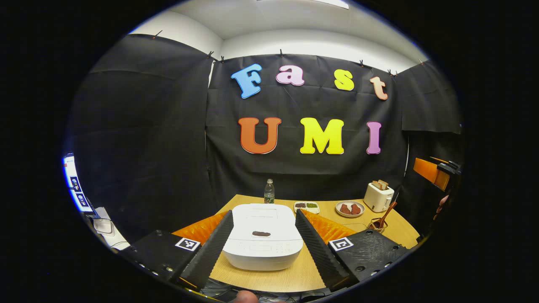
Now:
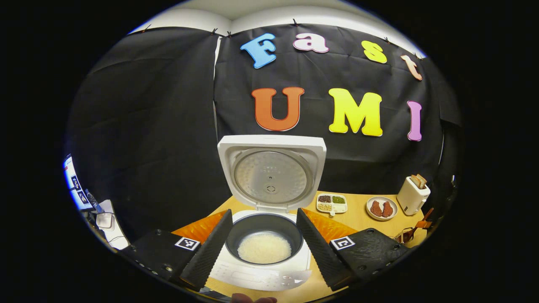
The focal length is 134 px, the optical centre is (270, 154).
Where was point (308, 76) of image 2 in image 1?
[285, 108]
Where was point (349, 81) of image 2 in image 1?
[318, 110]
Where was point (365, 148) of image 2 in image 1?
[330, 164]
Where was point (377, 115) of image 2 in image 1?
[339, 138]
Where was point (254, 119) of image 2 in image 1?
[239, 144]
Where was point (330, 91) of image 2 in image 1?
[301, 120]
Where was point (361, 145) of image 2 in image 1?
[327, 161]
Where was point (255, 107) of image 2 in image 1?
[241, 133]
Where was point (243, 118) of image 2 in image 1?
[230, 142]
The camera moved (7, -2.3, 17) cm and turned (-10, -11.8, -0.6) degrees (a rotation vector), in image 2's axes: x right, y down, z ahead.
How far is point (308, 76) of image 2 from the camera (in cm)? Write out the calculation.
Match in image 1: (285, 108)
Lens distortion: too large to triangulate
Depth ≈ 61.2 cm
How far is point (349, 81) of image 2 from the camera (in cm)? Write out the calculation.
Match in image 1: (318, 110)
Lens distortion: too large to triangulate
Depth ≈ 54.8 cm
